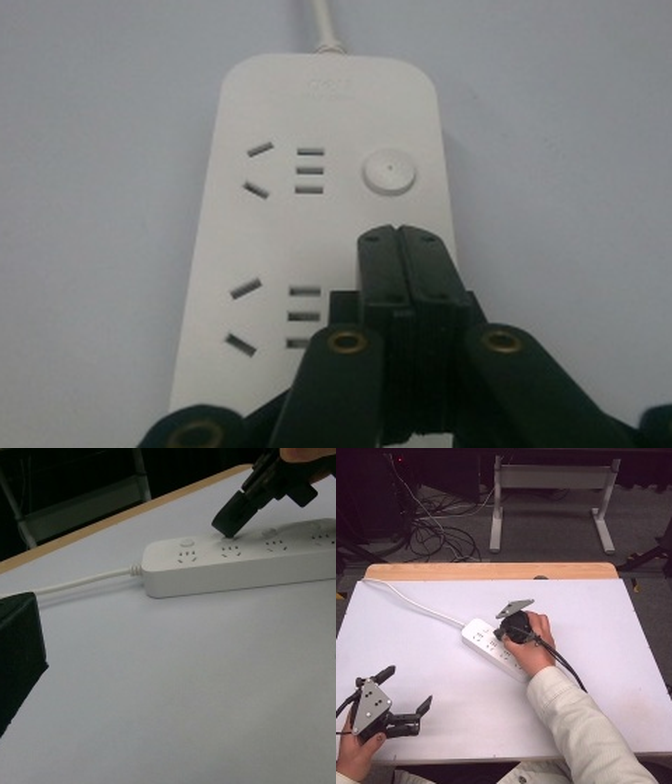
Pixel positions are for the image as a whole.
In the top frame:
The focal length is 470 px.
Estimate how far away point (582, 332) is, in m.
0.146
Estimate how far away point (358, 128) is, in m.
0.139
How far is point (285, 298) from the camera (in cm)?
11.3
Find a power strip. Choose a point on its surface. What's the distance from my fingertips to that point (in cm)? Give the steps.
Where the fingertips would meet: pixel (383, 264), depth ≈ 11.2 cm
Power strip: pixel (315, 227), depth ≈ 12.3 cm
Forward = object depth − fingertip depth = 12.3 − 11.2 = 1.1 cm
Right of the fingertips ≈ -1.7 cm
Down from the fingertips ≈ -0.9 cm
Straight-line distance = √(forward² + right² + down²) = √(1.1² + (-1.7)² + (-0.9)²) = 2.2 cm
